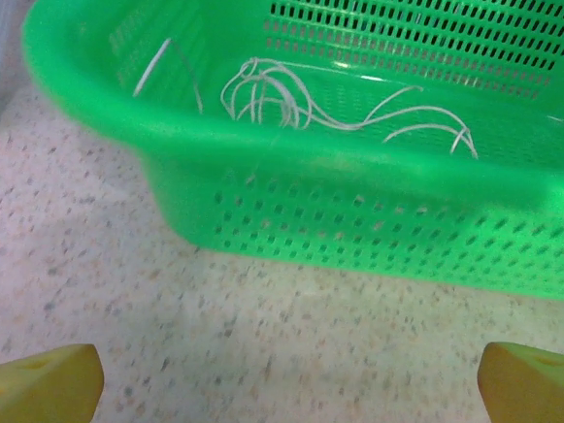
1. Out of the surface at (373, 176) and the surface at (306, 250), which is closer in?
the surface at (373, 176)
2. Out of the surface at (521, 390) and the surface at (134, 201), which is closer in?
the surface at (521, 390)
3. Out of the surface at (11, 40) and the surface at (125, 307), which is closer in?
the surface at (125, 307)
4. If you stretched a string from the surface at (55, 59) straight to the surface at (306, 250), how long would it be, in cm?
approximately 10.8 centimeters
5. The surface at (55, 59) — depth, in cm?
approximately 10.3 centimeters
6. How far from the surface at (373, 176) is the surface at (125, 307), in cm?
approximately 12.0 centimeters
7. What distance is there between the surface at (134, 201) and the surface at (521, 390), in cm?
approximately 18.2 centimeters
